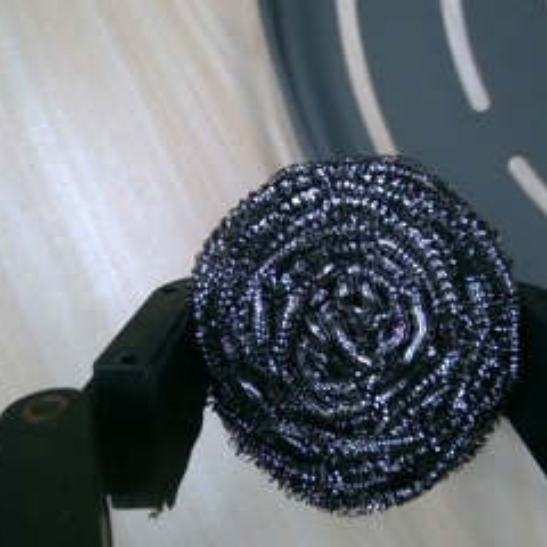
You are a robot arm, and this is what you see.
**Question:** Give me the width of the round steel-wool scourer near x=354, y=288, please.
**Answer:** 4.7 cm.

**Question:** what depth is the round steel-wool scourer near x=354, y=288 at
**Answer:** 6.9 cm.

